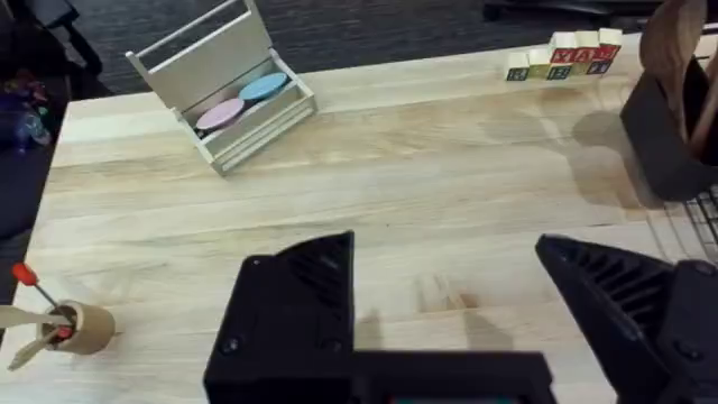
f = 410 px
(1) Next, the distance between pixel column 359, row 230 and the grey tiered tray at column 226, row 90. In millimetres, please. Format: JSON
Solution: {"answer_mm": 310}
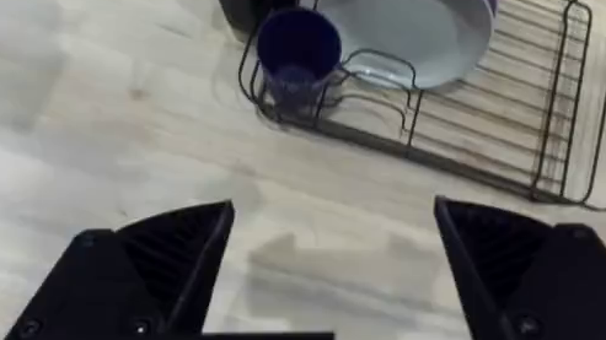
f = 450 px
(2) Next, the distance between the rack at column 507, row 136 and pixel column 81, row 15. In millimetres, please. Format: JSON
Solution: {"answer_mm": 508}
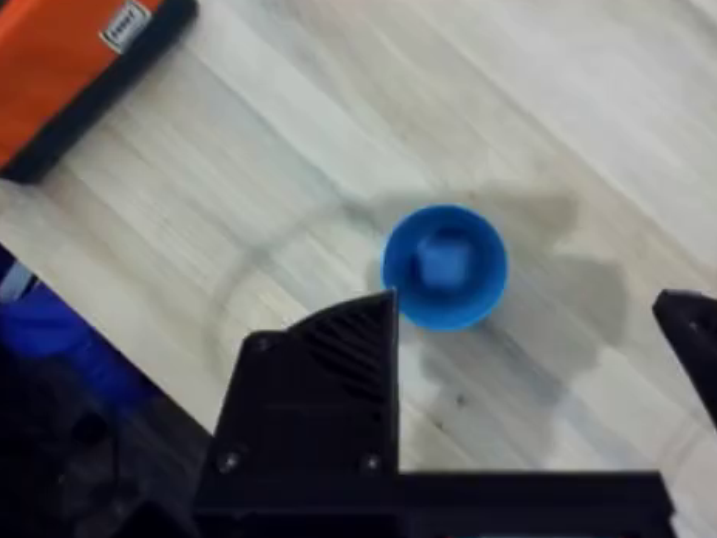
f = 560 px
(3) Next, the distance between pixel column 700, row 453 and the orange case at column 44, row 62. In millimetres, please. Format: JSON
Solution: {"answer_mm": 541}
